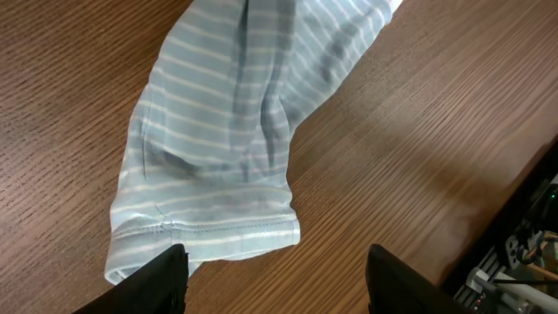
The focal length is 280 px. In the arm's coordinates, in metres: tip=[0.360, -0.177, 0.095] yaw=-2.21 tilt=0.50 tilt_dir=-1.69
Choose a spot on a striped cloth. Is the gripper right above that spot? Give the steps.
Striped cloth: pixel (260, 56)
Going straight down, the gripper lands at: (217, 185)
Offset right in the image: about 0.037 m
Offset up in the image: about 0.078 m
Image right, in the arm's axes = (cos(yaw), sin(yaw)) = (cos(-2.21), sin(-2.21)) = (-0.597, -0.803)
Image up, in the arm's axes = (-sin(yaw), cos(yaw)) = (0.803, -0.597)
Move = offset right * image right + offset up * image up = 0.037 * (-0.597, -0.803) + 0.078 * (0.803, -0.597) = (0.041, -0.076) m
New position = tip + move = (0.360, -0.177) + (0.041, -0.076) = (0.401, -0.253) m
Length of the move = sqrt(0.041^2 + (-0.076)^2) = 0.086 m
Lined up (within 0.02 m)? 0.086 >= 0.02, so no
